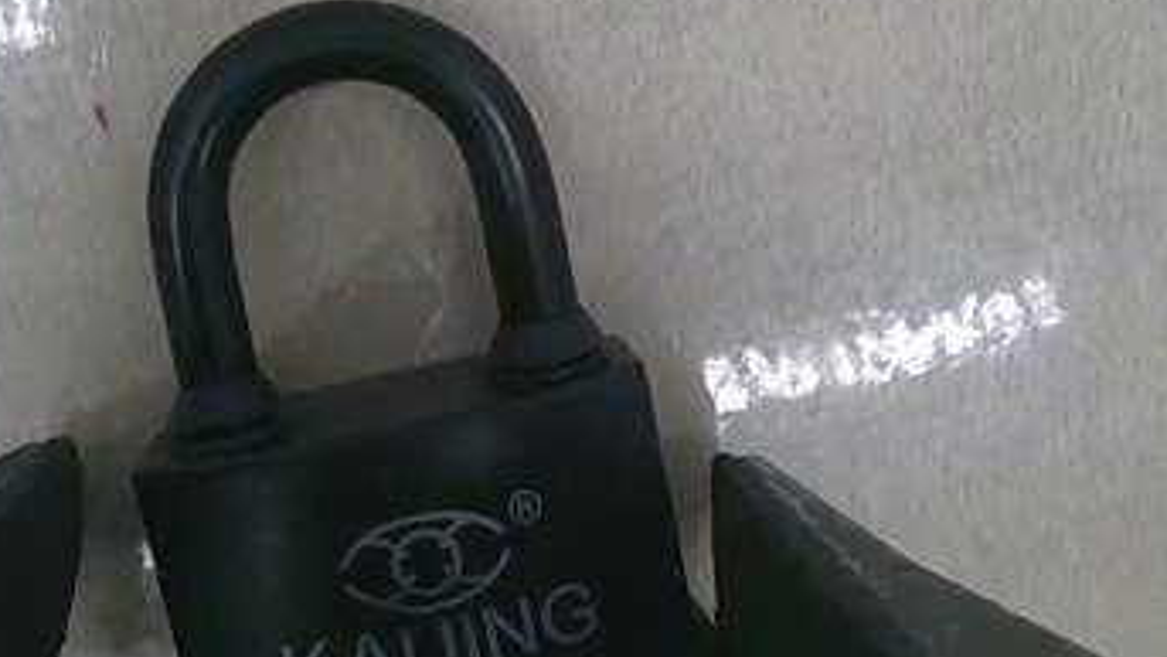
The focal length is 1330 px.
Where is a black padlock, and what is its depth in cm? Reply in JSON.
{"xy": [447, 641], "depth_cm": 12.9}
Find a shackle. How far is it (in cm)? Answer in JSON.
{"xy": [331, 42], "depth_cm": 13.3}
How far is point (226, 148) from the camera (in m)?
0.14
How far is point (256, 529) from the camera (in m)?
0.13
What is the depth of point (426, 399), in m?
0.14
